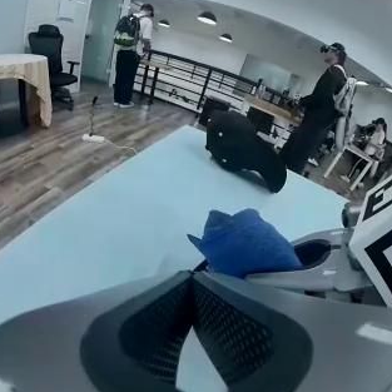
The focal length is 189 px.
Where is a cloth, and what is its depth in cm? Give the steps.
Position in the image: (243, 238)
Endpoints: (195, 246), (288, 240)
Apparent size = sqrt((288 - 195)**2 + (246 - 240)**2) = 93 px
Physical size ~ 9.9 cm
Depth = focal length * physical size / apparent size = 189 * 9.9 / 93 = 20.1 cm
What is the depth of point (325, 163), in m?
3.581
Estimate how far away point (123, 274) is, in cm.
20.4
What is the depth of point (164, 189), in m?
0.354
